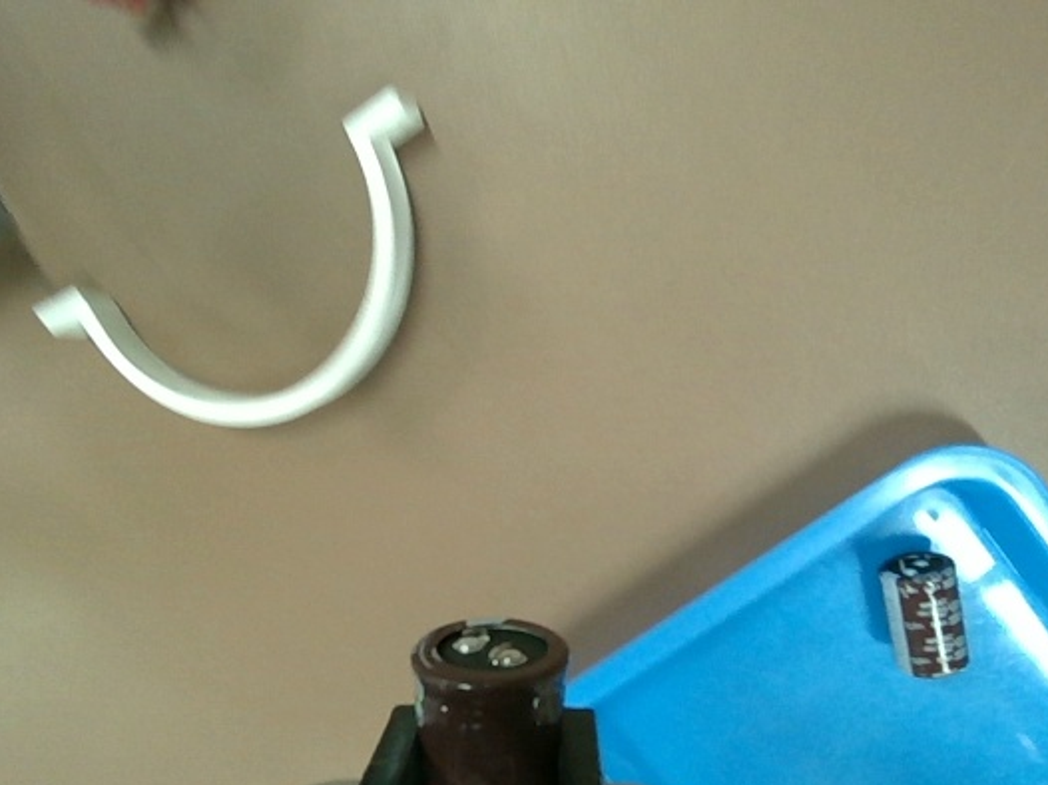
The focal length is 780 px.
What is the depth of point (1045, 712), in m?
0.346
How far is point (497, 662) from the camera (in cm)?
14.4
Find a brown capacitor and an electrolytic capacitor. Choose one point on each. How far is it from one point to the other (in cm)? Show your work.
Brown capacitor: at (491, 676), depth ≈ 13.7 cm
Electrolytic capacitor: at (921, 582), depth ≈ 31.0 cm
Offset in the image plane ≈ 16.3 cm
Depth offset = 31.0 - 13.7 = 17.3 cm
Distance = √(offset in the image plane² + depth offset²) = √(16.3² + 17.3²) = 23.8 cm
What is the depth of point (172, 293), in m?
0.363
